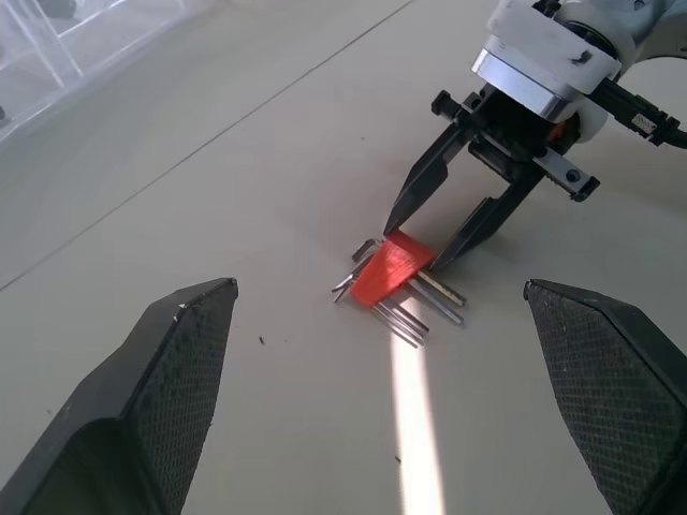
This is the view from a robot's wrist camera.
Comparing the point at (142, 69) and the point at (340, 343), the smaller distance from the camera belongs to the point at (340, 343).
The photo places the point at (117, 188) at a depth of 30.5 cm.
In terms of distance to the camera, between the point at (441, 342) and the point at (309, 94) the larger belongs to the point at (309, 94).
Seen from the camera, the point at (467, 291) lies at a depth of 22.8 cm.
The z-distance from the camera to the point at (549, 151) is 19.9 cm.
